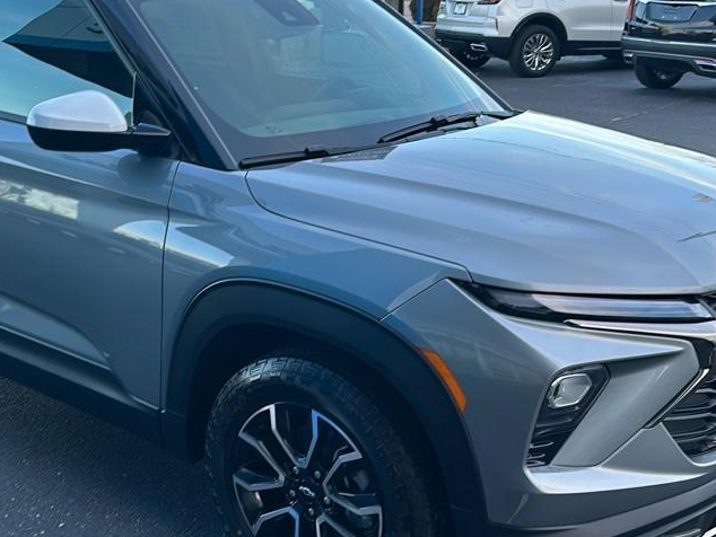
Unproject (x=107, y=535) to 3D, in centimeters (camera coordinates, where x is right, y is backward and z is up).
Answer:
(-80, -331, -86)

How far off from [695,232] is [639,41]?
11.0m

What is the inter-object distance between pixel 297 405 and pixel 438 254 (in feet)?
1.91

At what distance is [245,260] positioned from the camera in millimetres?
2732

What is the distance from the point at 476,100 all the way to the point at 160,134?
1351 millimetres

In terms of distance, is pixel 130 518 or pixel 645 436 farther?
pixel 130 518

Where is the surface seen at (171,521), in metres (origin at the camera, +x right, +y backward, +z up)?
(-0.61, -3.41, -0.83)

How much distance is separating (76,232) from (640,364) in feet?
5.62

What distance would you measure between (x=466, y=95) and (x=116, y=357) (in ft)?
5.28

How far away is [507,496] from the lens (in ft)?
7.83

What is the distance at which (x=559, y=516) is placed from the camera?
2378mm

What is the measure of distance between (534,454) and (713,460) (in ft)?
1.58

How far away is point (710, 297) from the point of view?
8.12ft

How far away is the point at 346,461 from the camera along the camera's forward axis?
8.72ft

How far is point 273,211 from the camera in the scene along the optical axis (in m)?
2.75

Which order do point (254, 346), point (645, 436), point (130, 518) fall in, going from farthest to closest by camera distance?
point (130, 518), point (254, 346), point (645, 436)

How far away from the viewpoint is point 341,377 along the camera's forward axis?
2623mm

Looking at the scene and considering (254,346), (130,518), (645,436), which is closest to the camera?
(645,436)

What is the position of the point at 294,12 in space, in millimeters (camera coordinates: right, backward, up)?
(-224, -3638, 897)

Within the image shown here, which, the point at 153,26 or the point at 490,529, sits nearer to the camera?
the point at 490,529

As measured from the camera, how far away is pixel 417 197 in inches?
106

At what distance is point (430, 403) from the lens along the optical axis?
242cm
